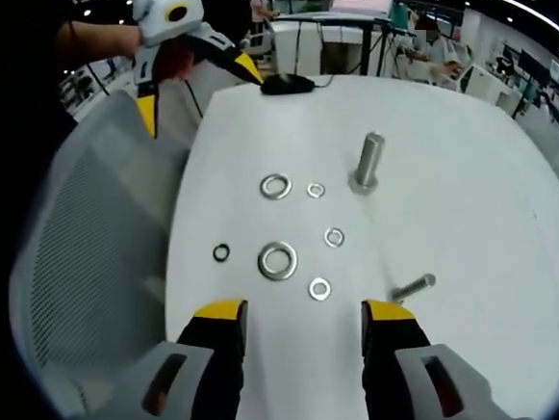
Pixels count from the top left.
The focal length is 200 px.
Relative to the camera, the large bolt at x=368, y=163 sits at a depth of 17.8 cm.
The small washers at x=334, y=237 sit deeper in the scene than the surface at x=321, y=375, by 6.6 cm.
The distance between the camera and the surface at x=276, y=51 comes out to 150.2 cm.
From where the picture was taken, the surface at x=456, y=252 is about 15.1 cm away.
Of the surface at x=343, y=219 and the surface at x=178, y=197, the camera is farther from the surface at x=178, y=197.
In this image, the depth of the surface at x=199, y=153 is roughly 28.1 cm.
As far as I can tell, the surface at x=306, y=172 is 23.2 cm from the camera.
